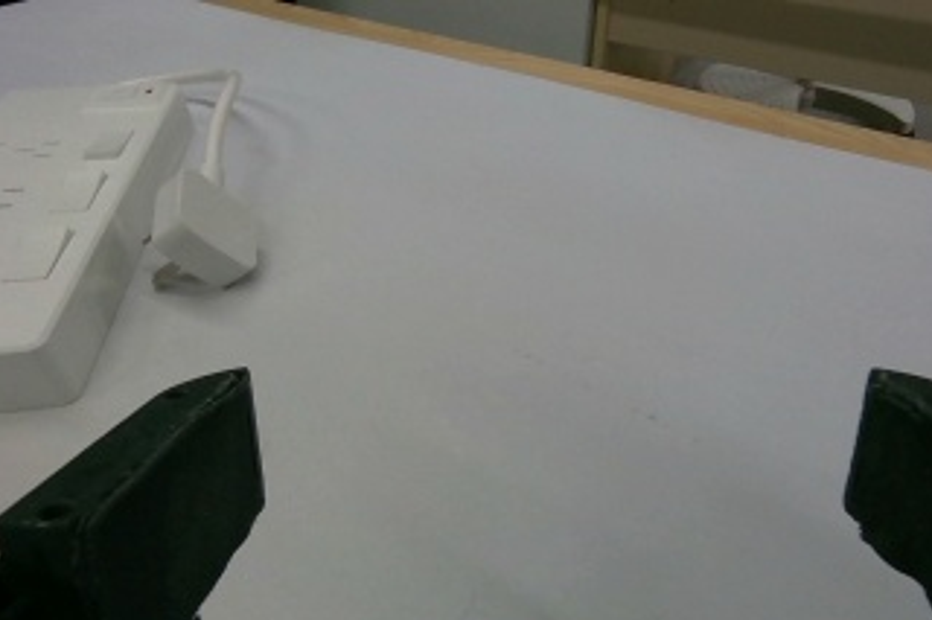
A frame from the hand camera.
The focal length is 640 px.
With zero at the image's left edge, would a horizontal ruler reading at the power strip at (x=16, y=225) exceed one at the plug at (x=205, y=237)?
Answer:
No
Would pulling the plug at (x=205, y=237) toward the power strip at (x=16, y=225) mean dragging it to the right in the image?
Answer:
No
